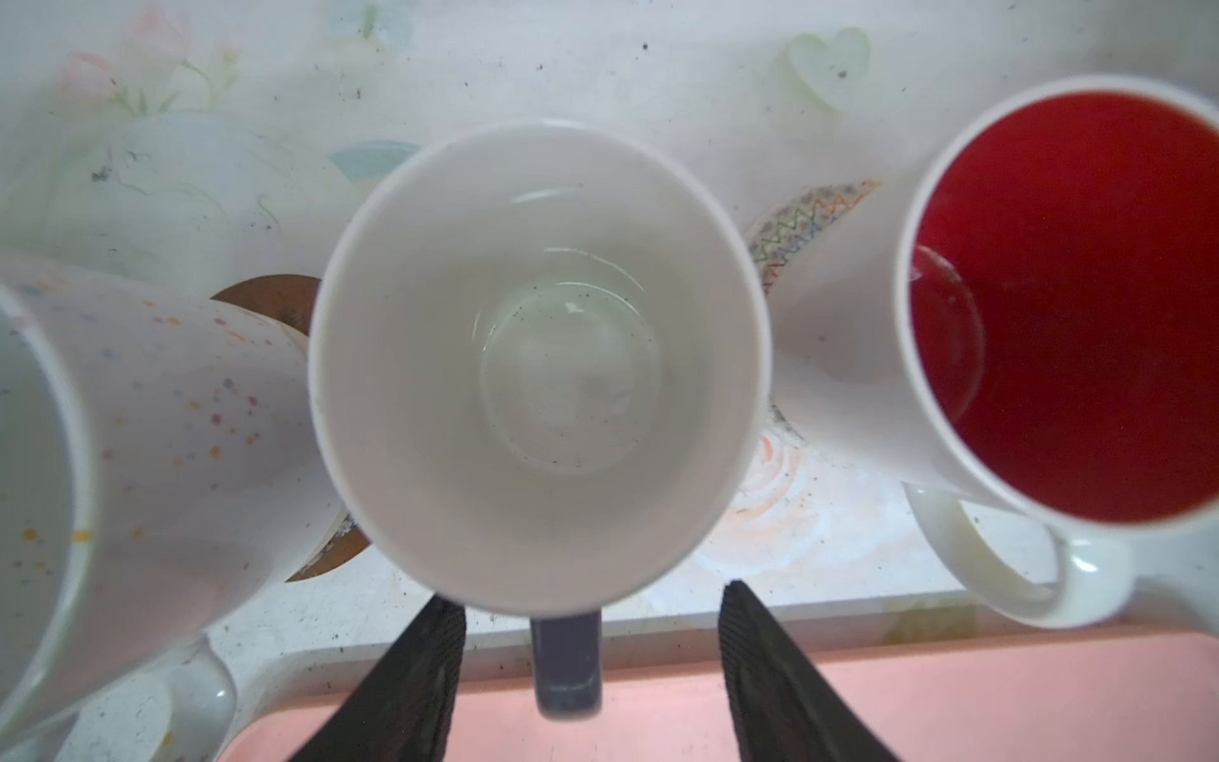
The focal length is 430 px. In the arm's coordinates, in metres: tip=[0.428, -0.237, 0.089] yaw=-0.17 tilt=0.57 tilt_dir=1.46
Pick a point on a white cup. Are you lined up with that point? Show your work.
White cup: at (539, 366)
Spot straight below the gripper: (590, 615)
Error right in the image ≈ -0.021 m
Error up in the image ≈ 0.058 m
Image right, in the arm's axes = (cos(yaw), sin(yaw)) = (cos(-0.17), sin(-0.17)) = (0.986, -0.169)
Image up, in the arm's axes = (-sin(yaw), cos(yaw)) = (0.169, 0.986)
Move = error right × image right + error up × image up = -0.021 × (0.986, -0.169) + 0.058 × (0.169, 0.986) = (-0.011, 0.061) m
Goal = tip + move = (0.428, -0.237) + (-0.011, 0.061) = (0.417, -0.176) m
Length of the move = √((-0.011)² + 0.061²) = 0.062 m
Lined up (within 0.02 m)? 0.062 ≥ 0.02, so no
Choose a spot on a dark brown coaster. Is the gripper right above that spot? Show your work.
Dark brown coaster: at (281, 297)
Spot straight below the gripper: (590, 615)
Error right in the image ≈ -0.122 m
Error up in the image ≈ 0.085 m
Image right, in the arm's axes = (cos(yaw), sin(yaw)) = (cos(-0.17), sin(-0.17)) = (0.986, -0.169)
Image up, in the arm's axes = (-sin(yaw), cos(yaw)) = (0.169, 0.986)
Move = error right × image right + error up × image up = -0.122 × (0.986, -0.169) + 0.085 × (0.169, 0.986) = (-0.106, 0.104) m
Goal = tip + move = (0.428, -0.237) + (-0.106, 0.104) = (0.322, -0.133) m
Length of the move = √((-0.106)² + 0.104²) = 0.148 m
Lined up (within 0.02 m)? 0.148 ≥ 0.02, so no
